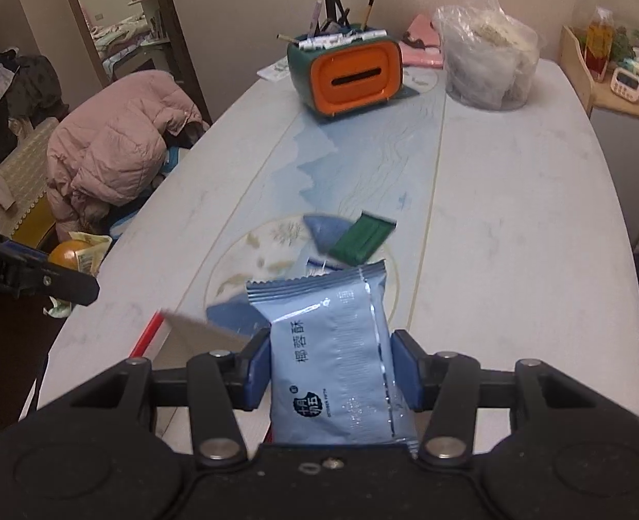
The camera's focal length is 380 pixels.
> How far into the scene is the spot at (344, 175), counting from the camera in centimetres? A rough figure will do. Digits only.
60
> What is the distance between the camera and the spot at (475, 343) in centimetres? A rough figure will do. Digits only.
39
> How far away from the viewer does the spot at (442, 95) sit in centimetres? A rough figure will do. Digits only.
72
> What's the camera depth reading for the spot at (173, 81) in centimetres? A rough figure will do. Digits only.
109
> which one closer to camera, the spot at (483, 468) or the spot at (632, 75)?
spot at (483, 468)
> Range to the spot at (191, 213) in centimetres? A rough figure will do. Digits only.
60
